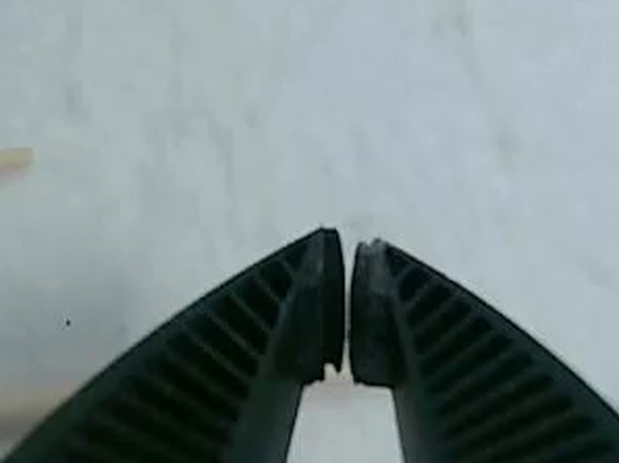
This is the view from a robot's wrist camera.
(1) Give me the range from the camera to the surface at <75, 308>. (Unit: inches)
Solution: Depth: 8.0 inches.
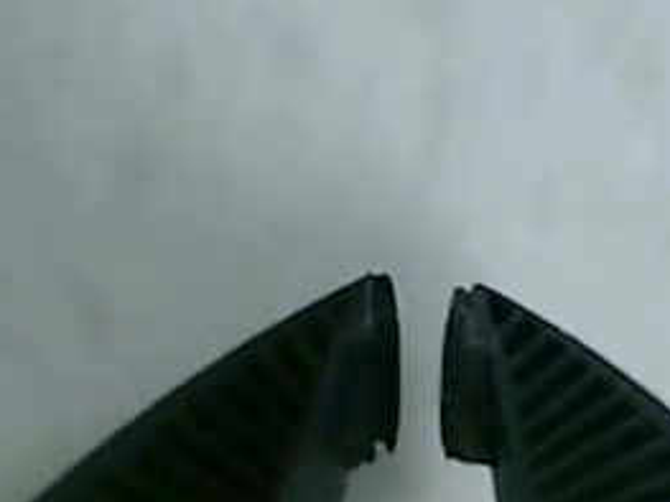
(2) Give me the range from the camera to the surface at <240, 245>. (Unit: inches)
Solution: Depth: 5.5 inches.
